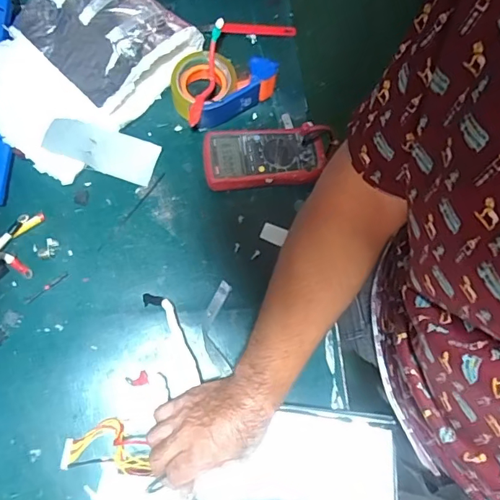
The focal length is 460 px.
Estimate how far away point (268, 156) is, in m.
0.657
